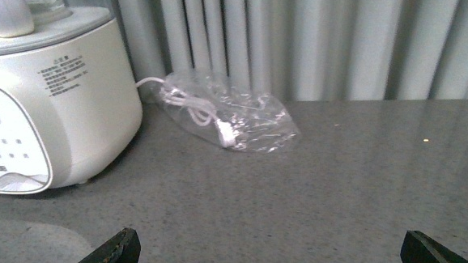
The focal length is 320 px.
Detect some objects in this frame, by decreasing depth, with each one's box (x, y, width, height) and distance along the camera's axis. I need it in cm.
- white power cord: [135, 77, 101, 71]; 48.8 cm
- clear plastic bag: [157, 70, 143, 82]; 48.3 cm

